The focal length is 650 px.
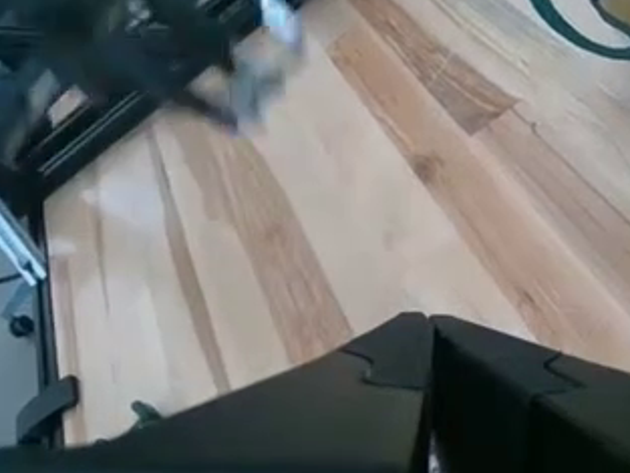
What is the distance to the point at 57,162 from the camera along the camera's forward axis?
0.68 metres

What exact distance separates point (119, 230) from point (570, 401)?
0.56 m

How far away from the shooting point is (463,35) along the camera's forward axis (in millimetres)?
481

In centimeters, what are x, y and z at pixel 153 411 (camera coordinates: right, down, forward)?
(-10.7, 11.8, 44.9)

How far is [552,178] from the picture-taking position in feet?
1.24

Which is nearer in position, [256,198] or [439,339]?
[439,339]

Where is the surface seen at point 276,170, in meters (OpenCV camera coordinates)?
(-0.029, -0.052, 0.517)

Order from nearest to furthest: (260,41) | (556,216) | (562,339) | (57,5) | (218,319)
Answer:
(57,5), (562,339), (556,216), (218,319), (260,41)

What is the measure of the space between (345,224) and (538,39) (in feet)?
0.60

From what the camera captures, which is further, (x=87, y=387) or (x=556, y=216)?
(x=87, y=387)

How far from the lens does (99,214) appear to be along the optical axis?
2.027ft

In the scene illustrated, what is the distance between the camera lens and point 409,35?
0.51m

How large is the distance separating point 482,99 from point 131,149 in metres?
0.36

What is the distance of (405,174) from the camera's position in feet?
1.45

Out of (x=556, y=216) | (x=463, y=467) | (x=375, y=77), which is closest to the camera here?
(x=463, y=467)

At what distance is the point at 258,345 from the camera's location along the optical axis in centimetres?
43.6

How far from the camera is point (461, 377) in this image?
0.268ft

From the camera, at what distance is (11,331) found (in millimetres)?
2128

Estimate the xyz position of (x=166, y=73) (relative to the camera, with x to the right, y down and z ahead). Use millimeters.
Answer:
(-68, -75, 307)

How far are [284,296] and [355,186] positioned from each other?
0.302 feet

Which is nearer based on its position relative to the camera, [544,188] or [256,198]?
[544,188]

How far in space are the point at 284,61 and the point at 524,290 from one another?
13.00 inches

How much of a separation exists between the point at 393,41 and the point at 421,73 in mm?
53
